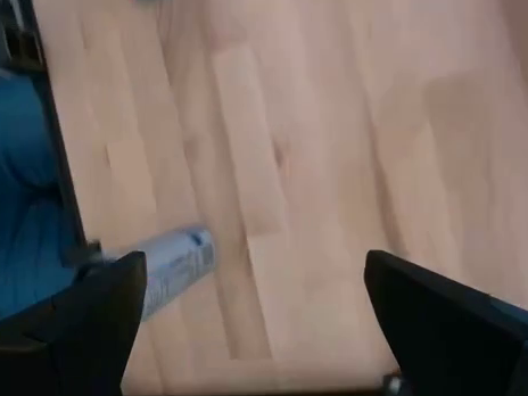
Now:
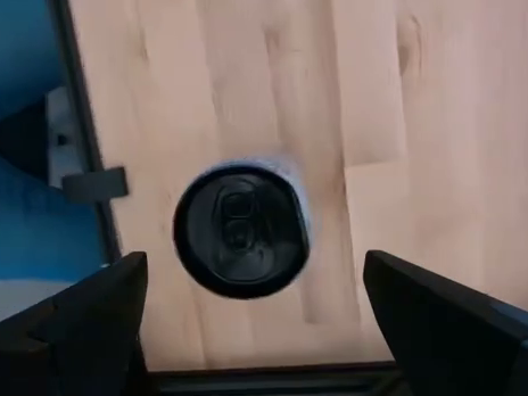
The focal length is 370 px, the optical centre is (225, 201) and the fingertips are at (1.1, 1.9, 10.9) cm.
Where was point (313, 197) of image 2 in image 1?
[226, 260]
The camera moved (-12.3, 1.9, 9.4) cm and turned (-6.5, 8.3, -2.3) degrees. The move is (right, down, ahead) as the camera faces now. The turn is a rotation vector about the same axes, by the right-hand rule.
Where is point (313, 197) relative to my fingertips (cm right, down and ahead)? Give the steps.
In image 1: (226, 260)
Lens distortion: small
Corrected for the turn = (226, 260) rotated by (6.5, -8.3, 2.3) degrees = (171, 217)
Parallax in x = 171 - 313 = -142 px
Pixels from centre = 171 - 225 = -54 px
Depth = (focal length * move right - pixels from centre * move ahead) / parallax = (370 * (-12.3) - (-54) * 9.4) / (-142) = (-4551 - (-507.6)) / (-142) = -4043.4 / (-142) = 28.5 cm
Right of the camera = (x - centre x) * depth / focal length = (313 - 225) * 28.5 / 370 = 6.8 cm
Down from the camera = (y - centre y) * depth / focal length = (197 - 201) * 28.5 / 370 = -0.3 cm
From the fingertips = (right, down, depth) - fingertips = (6.8, -0.3, 28.5) - (1.1, 1.9, 10.9) = (5.7, -2.2, 17.6) cm
Would closing now pinch that exact spot? no
